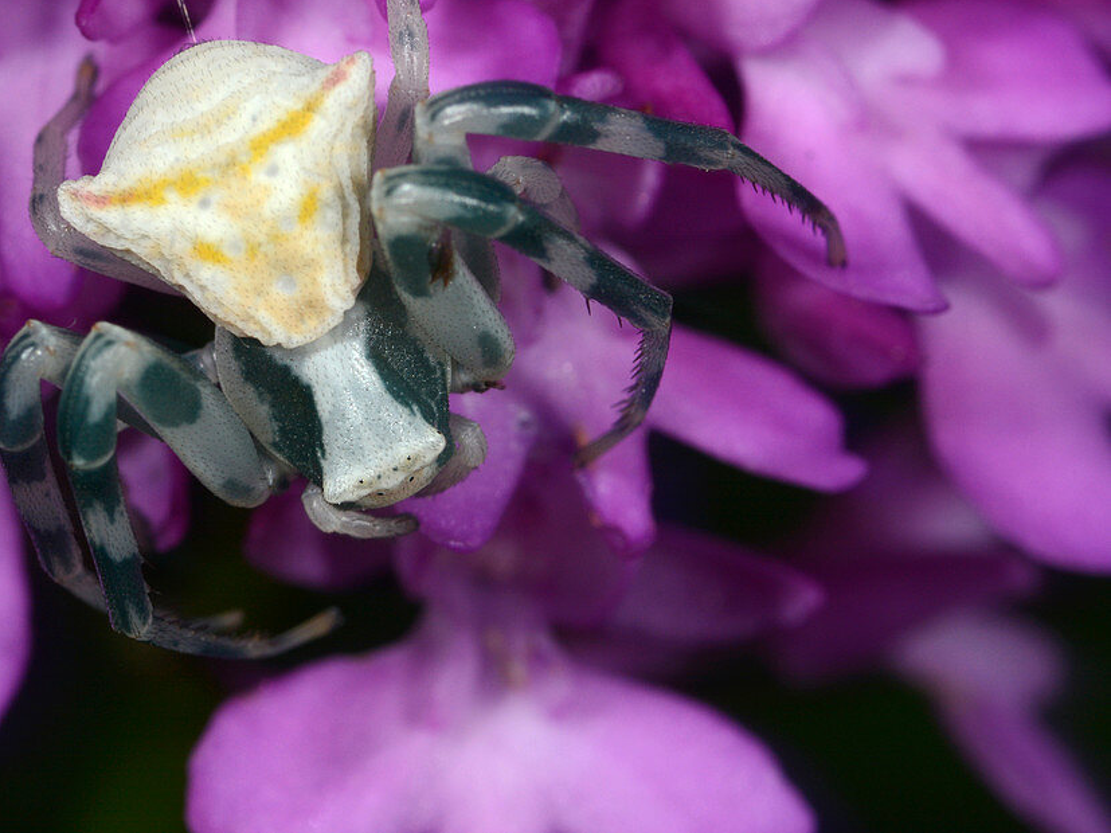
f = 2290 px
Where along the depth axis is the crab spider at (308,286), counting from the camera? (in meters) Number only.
0.039
